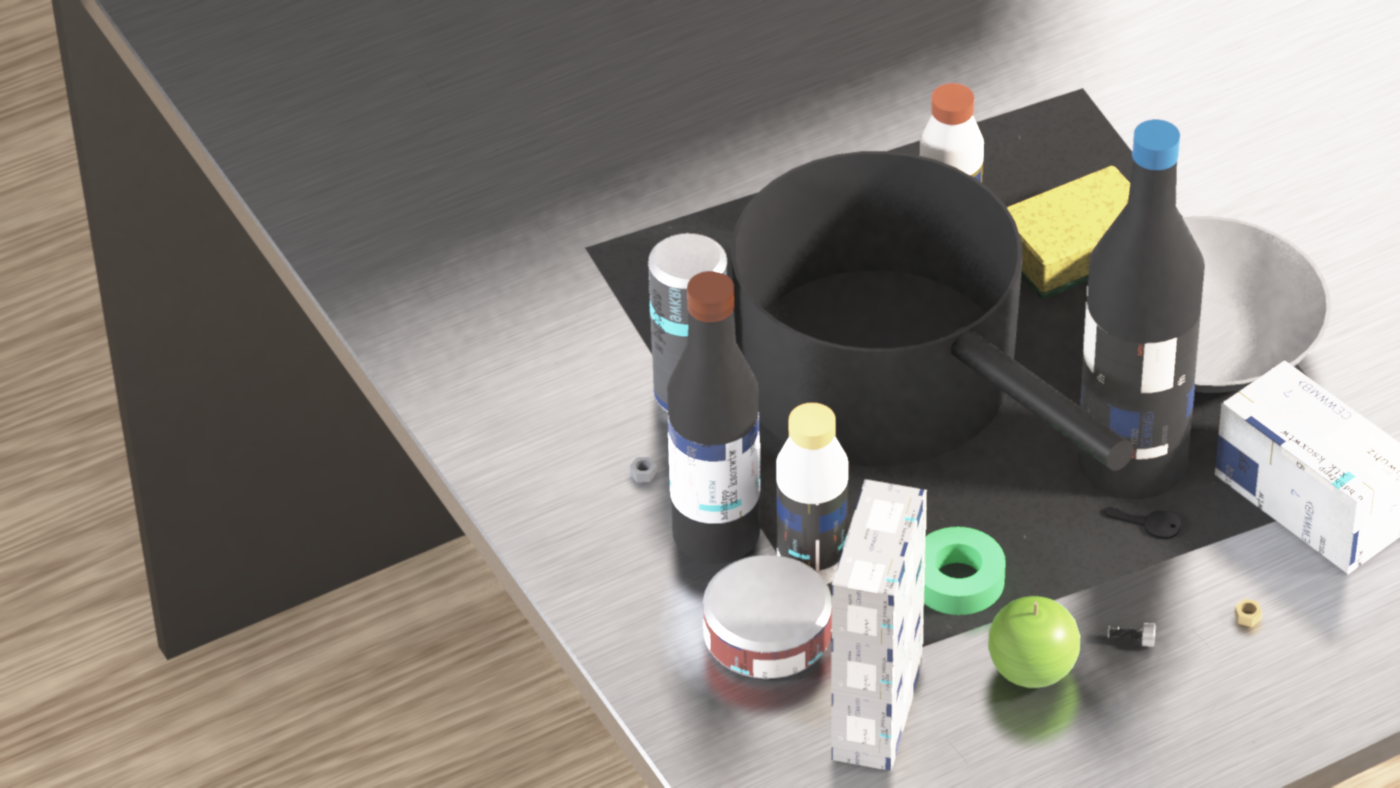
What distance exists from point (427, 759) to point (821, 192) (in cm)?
101.3

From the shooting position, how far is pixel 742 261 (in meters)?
3.009

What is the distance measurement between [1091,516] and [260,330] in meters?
1.050

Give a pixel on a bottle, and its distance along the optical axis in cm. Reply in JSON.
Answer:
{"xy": [1144, 325], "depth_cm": 283.4}

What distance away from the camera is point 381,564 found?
4.038m

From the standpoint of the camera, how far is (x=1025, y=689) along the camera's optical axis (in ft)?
9.303

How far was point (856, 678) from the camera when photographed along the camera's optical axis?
2732mm

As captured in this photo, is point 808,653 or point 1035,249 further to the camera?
point 1035,249

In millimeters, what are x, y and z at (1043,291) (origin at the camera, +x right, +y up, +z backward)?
(245, 73, -3084)

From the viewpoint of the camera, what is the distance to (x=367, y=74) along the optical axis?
3.276 m

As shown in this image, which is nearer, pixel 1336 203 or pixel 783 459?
pixel 783 459

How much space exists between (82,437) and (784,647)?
150.4 centimetres

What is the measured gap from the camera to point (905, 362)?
2.905m

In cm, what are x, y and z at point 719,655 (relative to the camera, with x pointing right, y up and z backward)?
(1.3, -17.2, -284.7)

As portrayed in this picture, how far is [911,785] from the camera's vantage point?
9.123 feet

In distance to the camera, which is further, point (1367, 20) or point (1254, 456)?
point (1367, 20)

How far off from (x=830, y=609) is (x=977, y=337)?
21.3 cm

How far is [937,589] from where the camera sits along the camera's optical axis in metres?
2.873

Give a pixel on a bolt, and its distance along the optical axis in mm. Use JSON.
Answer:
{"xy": [1136, 633], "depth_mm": 2855}
